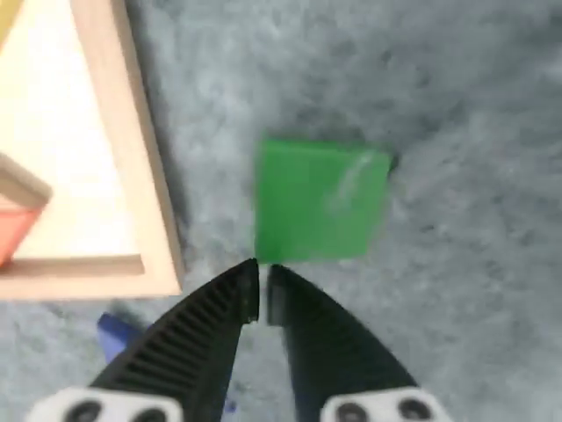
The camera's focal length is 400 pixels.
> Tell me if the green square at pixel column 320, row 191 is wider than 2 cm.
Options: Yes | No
Yes
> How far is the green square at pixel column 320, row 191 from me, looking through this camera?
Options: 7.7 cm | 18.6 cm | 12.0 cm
12.0 cm
